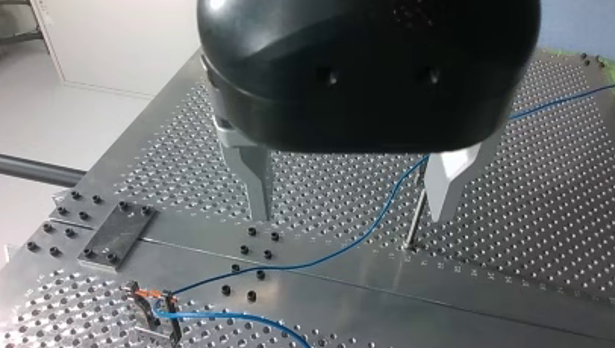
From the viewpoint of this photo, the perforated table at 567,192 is 66.2 centimetres away.
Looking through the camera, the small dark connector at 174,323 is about 34.5 centimetres away.
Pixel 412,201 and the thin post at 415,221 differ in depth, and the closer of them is the thin post at 415,221.
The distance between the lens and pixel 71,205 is 60.6 centimetres.
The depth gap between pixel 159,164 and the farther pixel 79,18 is 113.6 centimetres.
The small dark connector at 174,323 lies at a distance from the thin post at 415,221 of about 31.0 centimetres.
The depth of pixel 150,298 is 33.2 centimetres.
